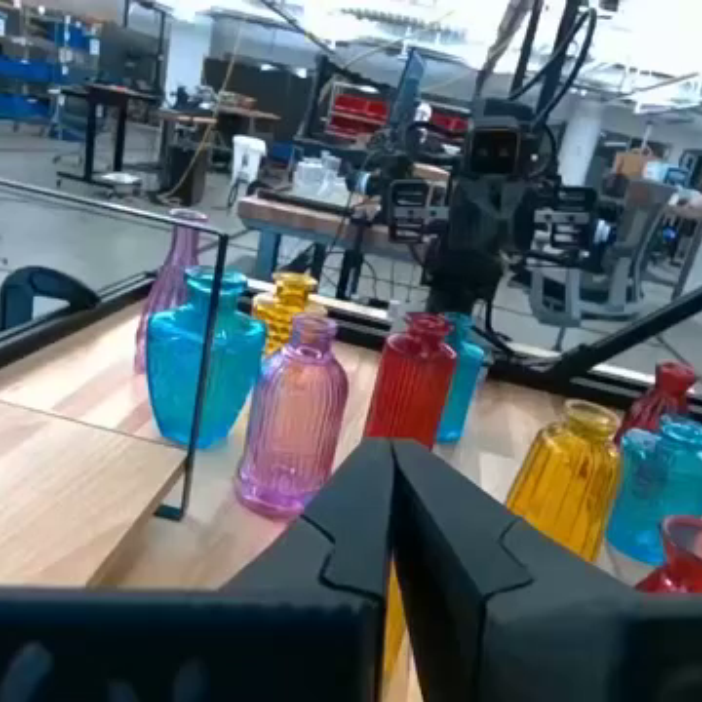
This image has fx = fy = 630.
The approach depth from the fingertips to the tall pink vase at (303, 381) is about 266 millimeters.
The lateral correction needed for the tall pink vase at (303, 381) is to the left.
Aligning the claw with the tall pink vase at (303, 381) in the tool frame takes 33 millimeters to the left and 93 millimeters down.
